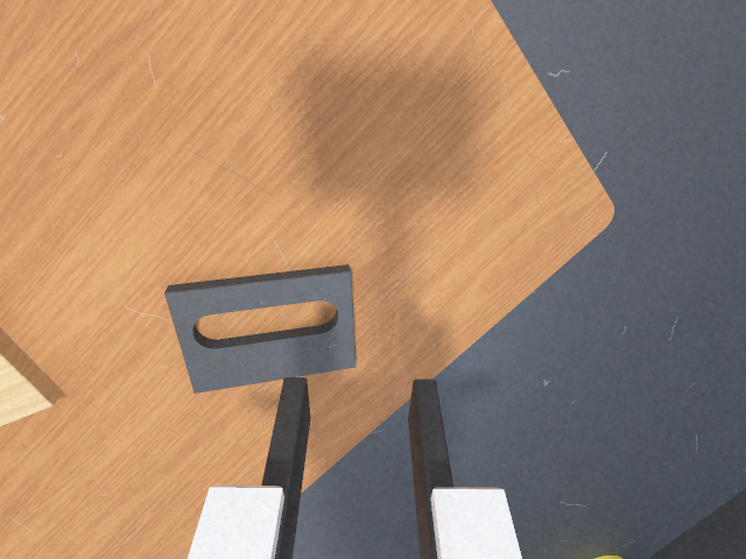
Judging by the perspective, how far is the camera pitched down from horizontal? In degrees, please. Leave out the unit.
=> 60
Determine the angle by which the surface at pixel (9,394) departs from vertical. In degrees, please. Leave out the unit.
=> 90
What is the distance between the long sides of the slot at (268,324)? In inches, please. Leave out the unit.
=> 0.8
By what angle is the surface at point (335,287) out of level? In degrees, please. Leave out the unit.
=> 0
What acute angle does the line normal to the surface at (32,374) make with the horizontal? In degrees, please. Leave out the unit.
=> 1
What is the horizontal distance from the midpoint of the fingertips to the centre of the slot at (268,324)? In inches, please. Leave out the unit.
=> 1.4
